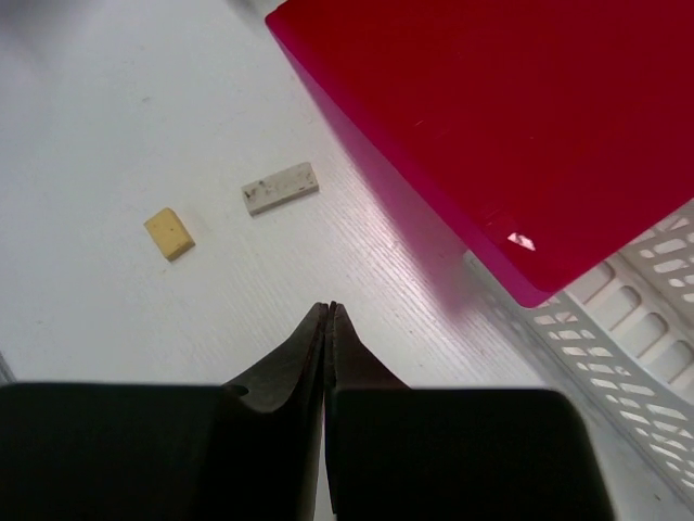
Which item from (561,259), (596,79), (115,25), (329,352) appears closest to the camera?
(329,352)

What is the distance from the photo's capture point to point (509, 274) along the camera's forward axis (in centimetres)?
19.9

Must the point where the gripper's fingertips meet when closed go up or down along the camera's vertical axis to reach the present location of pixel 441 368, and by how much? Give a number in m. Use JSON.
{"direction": "down", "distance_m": 0.052}

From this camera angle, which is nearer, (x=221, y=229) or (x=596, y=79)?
(x=596, y=79)

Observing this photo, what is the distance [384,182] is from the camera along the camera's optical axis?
0.314 meters

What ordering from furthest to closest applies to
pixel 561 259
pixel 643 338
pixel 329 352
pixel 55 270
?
pixel 55 270
pixel 643 338
pixel 561 259
pixel 329 352

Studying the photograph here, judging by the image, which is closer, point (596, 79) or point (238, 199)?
point (596, 79)

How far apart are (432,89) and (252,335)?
0.203 metres

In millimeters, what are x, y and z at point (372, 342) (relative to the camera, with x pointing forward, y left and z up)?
(294, -17, -52)

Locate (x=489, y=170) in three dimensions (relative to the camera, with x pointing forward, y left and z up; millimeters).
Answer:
(223, -75, 50)

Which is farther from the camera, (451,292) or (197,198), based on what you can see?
(197,198)

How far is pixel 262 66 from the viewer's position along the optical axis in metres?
0.340

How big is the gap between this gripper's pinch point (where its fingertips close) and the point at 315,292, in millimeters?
155

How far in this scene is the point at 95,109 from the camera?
346mm

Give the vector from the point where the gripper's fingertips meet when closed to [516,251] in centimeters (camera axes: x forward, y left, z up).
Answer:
(5.1, -8.7, 2.4)

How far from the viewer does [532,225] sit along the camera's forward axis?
0.203 meters

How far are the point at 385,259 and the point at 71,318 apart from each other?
0.783ft

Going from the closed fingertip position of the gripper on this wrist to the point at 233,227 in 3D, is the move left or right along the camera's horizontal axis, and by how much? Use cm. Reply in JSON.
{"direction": "left", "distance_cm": 7.9}

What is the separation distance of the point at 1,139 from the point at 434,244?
0.362m

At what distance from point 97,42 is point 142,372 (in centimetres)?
28.0

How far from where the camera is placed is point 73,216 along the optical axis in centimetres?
33.0

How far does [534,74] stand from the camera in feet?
0.782

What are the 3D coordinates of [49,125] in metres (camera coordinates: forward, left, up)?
(0.347, 0.246, 0.117)

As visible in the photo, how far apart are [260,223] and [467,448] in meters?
0.298

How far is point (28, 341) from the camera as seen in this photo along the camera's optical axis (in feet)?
1.031

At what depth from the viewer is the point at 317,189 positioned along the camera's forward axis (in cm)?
31.4

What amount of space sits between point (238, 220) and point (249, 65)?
13.0 cm
